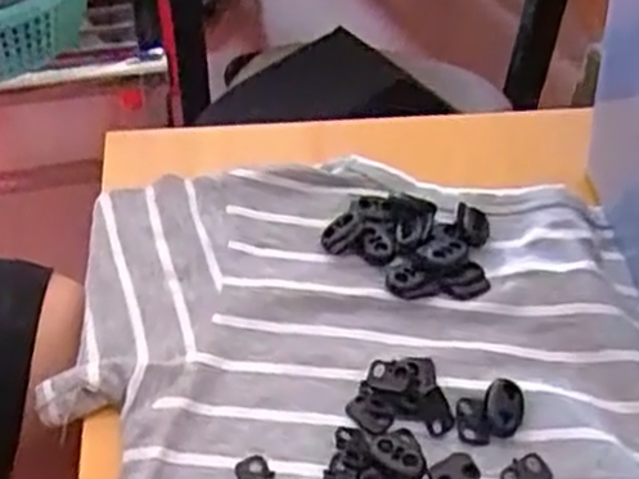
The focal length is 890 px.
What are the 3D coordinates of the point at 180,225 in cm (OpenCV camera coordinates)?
(-6.3, -0.6, 40.0)

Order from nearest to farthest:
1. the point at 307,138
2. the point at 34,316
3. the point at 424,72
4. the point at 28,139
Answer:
1. the point at 34,316
2. the point at 307,138
3. the point at 424,72
4. the point at 28,139

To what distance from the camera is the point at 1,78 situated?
2.528 feet

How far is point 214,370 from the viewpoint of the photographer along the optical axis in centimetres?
35.3

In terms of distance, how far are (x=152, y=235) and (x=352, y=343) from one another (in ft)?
0.338

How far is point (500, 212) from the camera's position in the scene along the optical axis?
408 mm

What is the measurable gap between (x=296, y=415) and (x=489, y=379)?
0.077 metres

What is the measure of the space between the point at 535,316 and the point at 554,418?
4.4 cm

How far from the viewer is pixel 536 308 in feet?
1.227

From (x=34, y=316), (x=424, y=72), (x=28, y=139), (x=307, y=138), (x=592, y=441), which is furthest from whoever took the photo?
(x=28, y=139)

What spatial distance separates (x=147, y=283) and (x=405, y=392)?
119mm

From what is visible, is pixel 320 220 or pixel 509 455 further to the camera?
pixel 320 220

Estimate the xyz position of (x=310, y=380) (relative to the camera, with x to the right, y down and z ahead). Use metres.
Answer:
(-0.004, 0.055, 0.356)

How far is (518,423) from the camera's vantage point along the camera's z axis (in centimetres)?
34.2

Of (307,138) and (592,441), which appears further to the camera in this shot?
(307,138)

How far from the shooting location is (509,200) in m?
0.410

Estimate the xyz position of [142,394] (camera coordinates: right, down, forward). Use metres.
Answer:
(-0.067, 0.058, 0.338)

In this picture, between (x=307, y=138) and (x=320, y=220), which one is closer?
(x=320, y=220)

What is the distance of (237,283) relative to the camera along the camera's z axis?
15.05 inches

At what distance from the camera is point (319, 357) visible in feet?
1.189

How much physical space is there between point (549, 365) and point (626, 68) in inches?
6.18

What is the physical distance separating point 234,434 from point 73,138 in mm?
1194

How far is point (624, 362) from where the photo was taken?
14.16 inches
